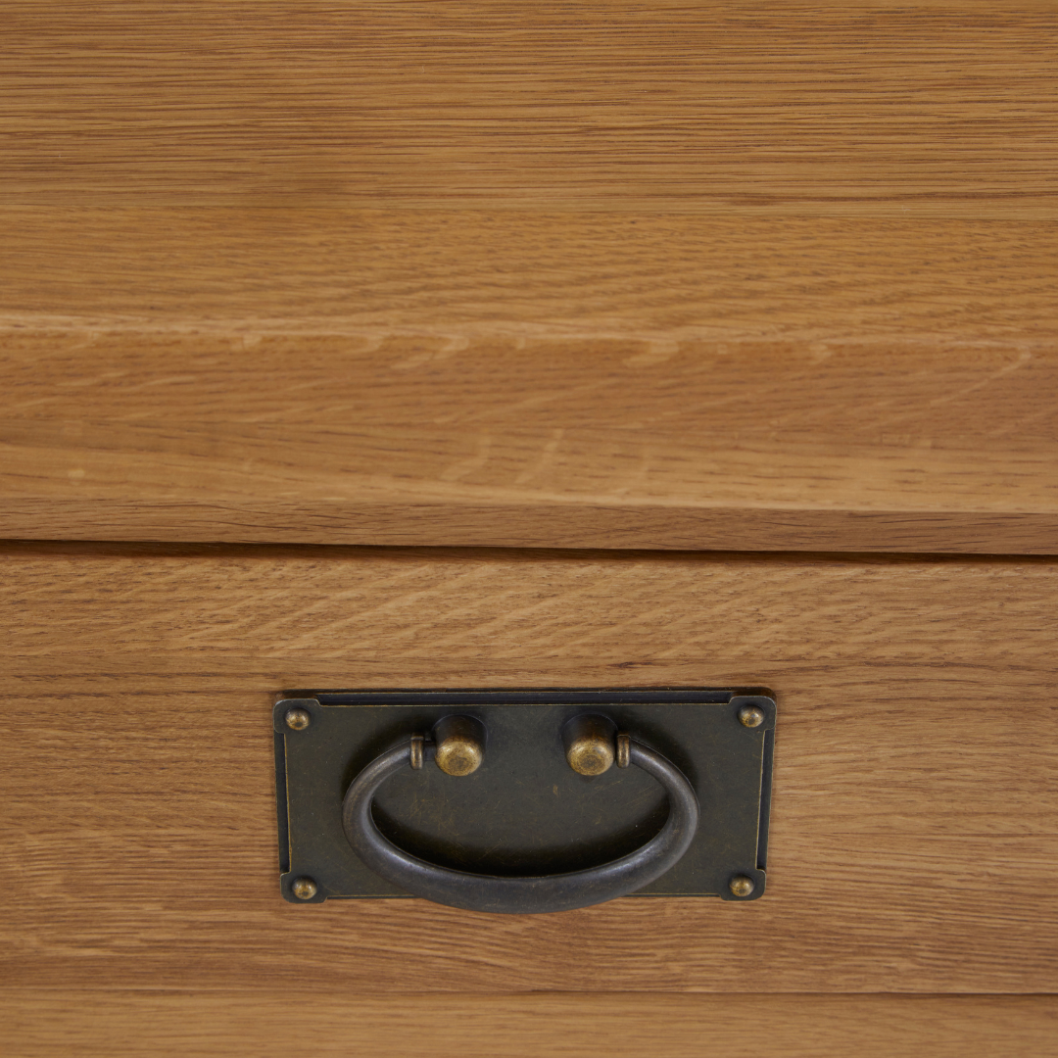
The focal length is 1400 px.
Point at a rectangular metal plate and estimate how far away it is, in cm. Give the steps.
Pixel: (523, 786)
Edge pixels: (277, 791), (768, 782)
Apparent span = √((768 - 277)² + (791 - 782)²) = 491 px
Real span ≈ 9.7 cm
Distance from the camera = focal length · real span / apparent span = 1400 · 9.7 / 491 = 27.7 cm
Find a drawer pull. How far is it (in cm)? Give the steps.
Pixel: (519, 888)
Edge pixels: (342, 824), (697, 824)
Apparent span = 697 - 342 = 355 px
Real span ≈ 6.9 cm
Distance from the camera = focal length · real span / apparent span = 1400 · 6.9 / 355 = 27.2 cm
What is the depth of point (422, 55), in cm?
29.3
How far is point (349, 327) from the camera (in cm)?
24.1
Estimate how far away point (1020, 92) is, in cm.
28.9
